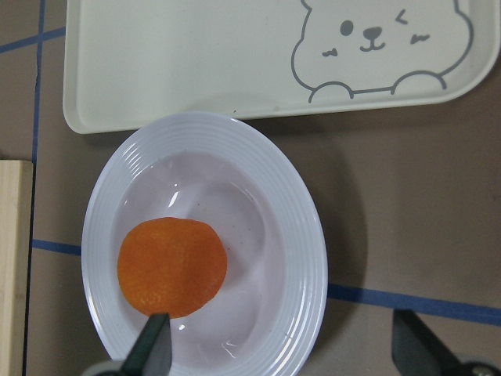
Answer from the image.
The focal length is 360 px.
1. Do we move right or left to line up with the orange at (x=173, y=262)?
left
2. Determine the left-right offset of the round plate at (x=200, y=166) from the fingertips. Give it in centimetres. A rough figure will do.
left: 5
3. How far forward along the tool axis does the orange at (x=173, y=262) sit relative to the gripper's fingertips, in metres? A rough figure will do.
0.07
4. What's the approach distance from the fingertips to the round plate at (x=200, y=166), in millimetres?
128
